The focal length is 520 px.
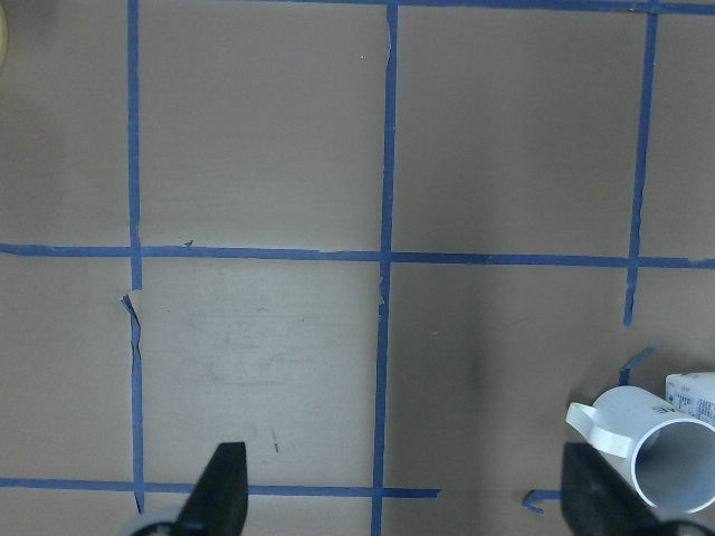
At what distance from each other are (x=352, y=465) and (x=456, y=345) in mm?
159

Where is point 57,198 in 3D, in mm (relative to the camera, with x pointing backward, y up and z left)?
(-493, 69, 289)

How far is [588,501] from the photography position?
0.129m

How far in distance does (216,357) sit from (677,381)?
0.452m

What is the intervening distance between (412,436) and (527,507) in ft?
0.454

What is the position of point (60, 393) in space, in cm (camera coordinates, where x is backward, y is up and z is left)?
(-51.1, -12.2, 29.6)

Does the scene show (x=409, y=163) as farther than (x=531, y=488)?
No

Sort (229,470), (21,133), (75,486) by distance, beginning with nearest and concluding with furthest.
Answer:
(229,470), (21,133), (75,486)

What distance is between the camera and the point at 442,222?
1.631 ft

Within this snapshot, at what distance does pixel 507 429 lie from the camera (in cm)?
51.7

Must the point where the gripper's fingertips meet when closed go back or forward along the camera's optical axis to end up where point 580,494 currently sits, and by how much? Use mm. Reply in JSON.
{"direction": "back", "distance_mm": 26}

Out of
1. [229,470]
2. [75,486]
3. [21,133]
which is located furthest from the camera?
[75,486]

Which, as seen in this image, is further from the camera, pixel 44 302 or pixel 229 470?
pixel 44 302

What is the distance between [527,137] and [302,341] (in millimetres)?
291

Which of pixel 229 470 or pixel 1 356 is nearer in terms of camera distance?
pixel 229 470

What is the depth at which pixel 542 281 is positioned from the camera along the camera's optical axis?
503 mm

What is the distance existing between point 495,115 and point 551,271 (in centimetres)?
15.9

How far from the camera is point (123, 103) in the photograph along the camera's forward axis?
19.08 inches

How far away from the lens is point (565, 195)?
49.5 centimetres

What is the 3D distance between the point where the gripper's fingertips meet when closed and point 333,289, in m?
0.347

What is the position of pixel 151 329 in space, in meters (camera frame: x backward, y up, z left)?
(-0.505, -0.058, 0.204)

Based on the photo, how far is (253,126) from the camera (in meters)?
0.487

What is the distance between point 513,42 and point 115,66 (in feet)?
1.215

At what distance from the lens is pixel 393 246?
1.637ft

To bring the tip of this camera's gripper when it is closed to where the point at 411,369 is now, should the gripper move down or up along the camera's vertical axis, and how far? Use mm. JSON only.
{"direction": "down", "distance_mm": 40}

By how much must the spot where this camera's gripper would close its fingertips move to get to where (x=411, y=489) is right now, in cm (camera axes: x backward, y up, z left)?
(-36.2, -16.4, -3.9)

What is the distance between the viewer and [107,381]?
0.510m
